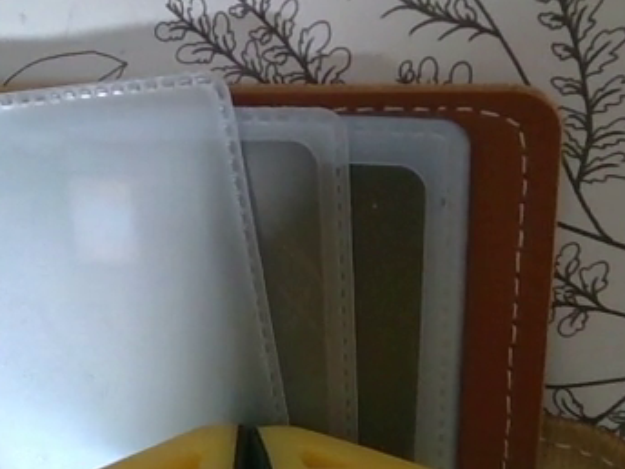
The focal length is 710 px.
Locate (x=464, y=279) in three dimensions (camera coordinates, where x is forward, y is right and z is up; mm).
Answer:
(82, 17, -5)

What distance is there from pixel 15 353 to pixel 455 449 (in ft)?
0.19

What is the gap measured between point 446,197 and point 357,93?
15mm

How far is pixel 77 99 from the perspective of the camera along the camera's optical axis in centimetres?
8.5

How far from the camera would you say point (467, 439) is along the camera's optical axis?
8.8 centimetres

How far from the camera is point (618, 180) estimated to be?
8.1 centimetres

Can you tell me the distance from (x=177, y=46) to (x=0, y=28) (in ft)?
0.08

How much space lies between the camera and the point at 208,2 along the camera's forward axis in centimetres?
8.3

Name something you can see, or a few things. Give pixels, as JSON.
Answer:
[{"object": "lifted clear sleeve", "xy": [60, 277]}]

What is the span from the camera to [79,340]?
3.69 inches

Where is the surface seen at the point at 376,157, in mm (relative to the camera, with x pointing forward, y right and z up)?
(79, 7, 9)

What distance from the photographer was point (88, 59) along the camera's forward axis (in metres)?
0.09

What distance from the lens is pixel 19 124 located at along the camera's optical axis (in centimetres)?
8.6

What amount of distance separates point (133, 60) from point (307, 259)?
0.110 feet

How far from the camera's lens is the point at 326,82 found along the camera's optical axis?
8.4 cm
